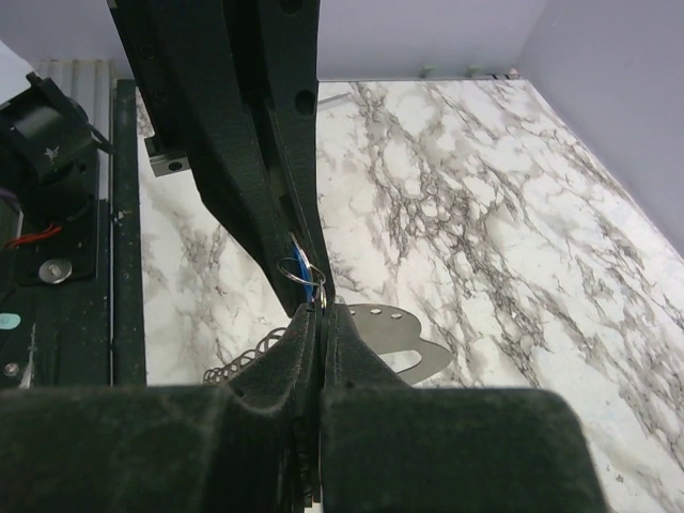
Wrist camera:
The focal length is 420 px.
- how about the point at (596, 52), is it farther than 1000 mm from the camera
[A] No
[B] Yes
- A
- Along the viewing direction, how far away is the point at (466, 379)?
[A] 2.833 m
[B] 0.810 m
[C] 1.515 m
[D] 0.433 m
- D
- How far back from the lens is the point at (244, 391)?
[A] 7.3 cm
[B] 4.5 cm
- A
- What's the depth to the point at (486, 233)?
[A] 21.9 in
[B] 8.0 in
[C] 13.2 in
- A
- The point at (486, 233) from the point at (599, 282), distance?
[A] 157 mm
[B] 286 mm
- A
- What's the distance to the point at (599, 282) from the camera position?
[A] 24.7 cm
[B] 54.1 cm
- B
